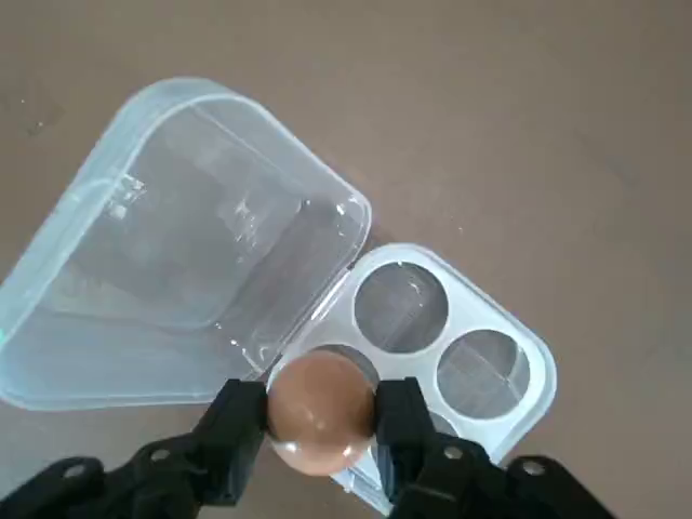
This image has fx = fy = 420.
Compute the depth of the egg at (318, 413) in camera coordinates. 12.6 centimeters
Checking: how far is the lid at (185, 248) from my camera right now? 14.9 centimeters
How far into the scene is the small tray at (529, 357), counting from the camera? 18.0 centimeters
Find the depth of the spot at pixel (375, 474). 19.2 centimeters
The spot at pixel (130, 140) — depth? 9.2 centimeters
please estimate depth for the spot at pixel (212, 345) 17.3 centimeters
